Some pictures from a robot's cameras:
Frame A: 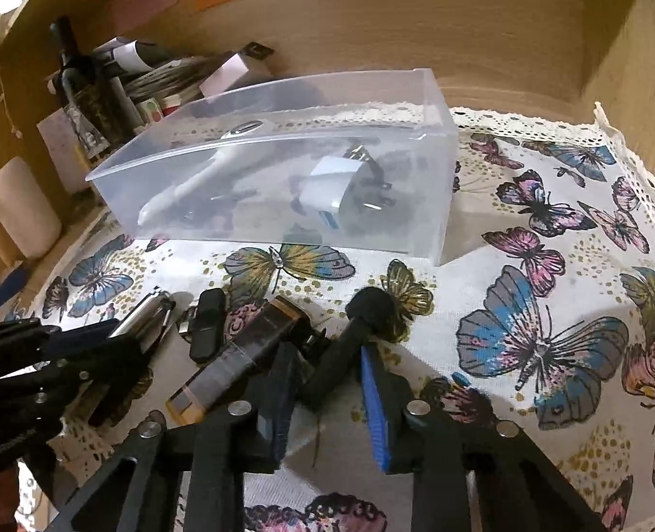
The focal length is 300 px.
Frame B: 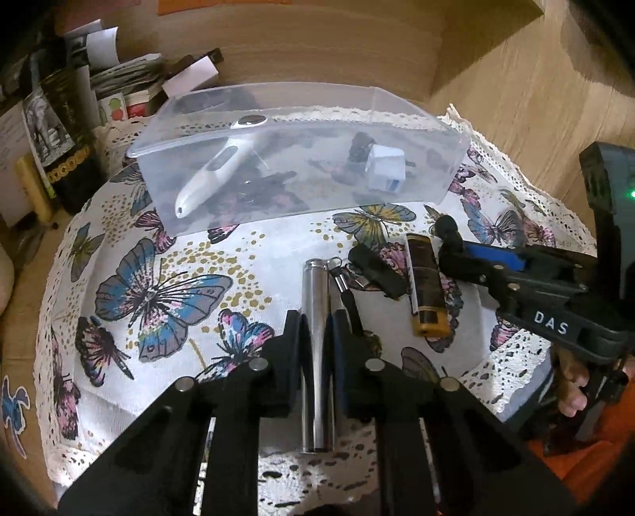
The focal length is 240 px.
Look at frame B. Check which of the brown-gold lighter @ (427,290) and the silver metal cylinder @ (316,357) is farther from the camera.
the brown-gold lighter

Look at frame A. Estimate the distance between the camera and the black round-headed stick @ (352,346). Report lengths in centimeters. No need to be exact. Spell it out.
eleven centimetres

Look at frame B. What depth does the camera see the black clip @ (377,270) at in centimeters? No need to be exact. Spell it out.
fifteen centimetres

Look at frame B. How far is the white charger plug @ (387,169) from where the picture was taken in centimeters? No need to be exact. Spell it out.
seventeen centimetres

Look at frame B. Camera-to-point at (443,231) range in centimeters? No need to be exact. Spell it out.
eighteen centimetres

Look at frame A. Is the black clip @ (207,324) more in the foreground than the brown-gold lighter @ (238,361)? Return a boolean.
false

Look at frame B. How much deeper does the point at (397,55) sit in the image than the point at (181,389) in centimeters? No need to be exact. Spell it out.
twenty-six centimetres

